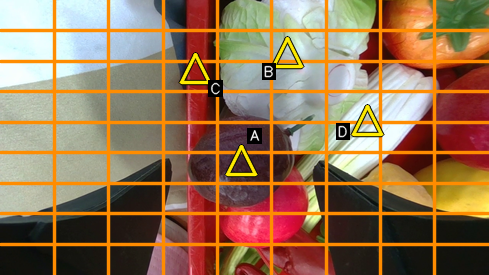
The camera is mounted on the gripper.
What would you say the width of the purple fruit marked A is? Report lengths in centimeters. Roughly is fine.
6

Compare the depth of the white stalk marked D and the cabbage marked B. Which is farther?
white stalk

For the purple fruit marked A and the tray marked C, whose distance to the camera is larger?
tray

